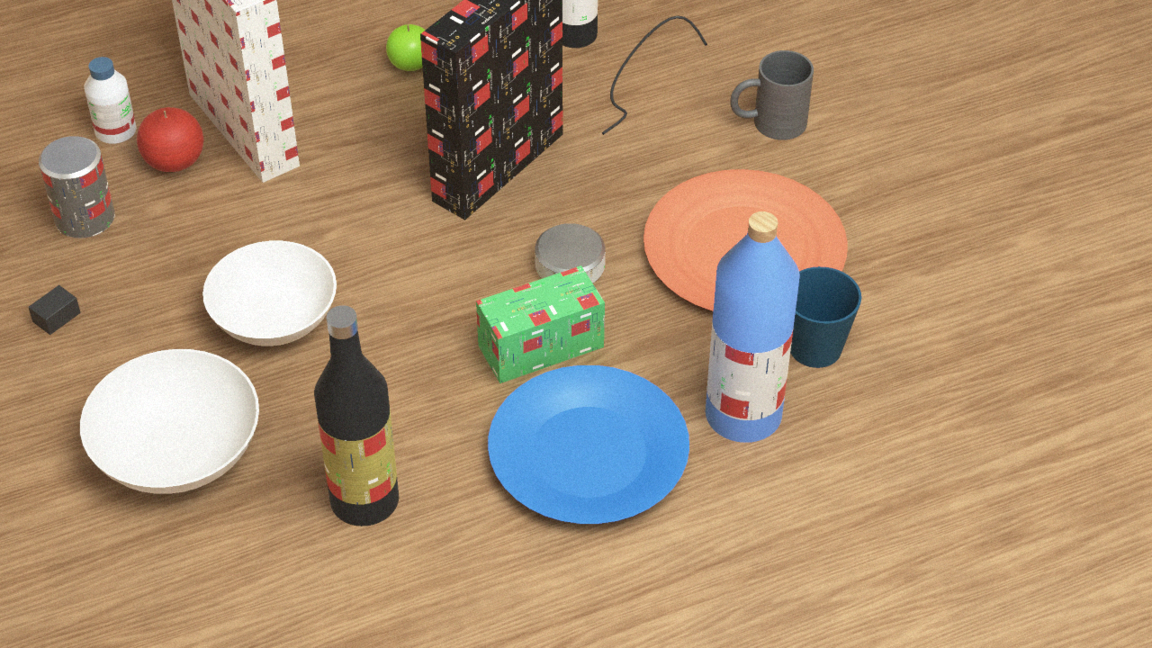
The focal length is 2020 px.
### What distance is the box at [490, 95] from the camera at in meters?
around 2.41 m

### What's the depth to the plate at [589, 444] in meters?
around 2.27 m

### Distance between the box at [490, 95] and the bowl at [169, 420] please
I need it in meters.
around 0.54 m

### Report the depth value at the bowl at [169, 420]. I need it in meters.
around 2.29 m

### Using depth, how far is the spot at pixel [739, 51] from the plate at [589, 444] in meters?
around 0.71 m

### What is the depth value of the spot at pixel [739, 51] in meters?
around 2.72 m

